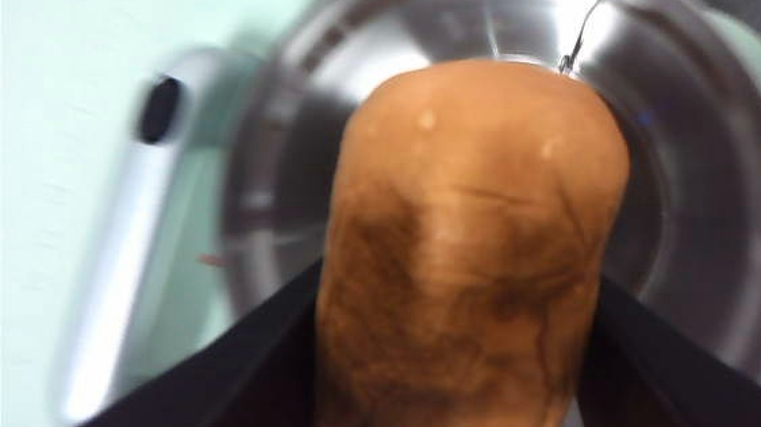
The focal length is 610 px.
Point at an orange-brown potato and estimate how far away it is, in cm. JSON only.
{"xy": [481, 172], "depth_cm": 8.6}
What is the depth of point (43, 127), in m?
0.252
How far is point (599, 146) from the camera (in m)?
0.090
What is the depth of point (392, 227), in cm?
8.7
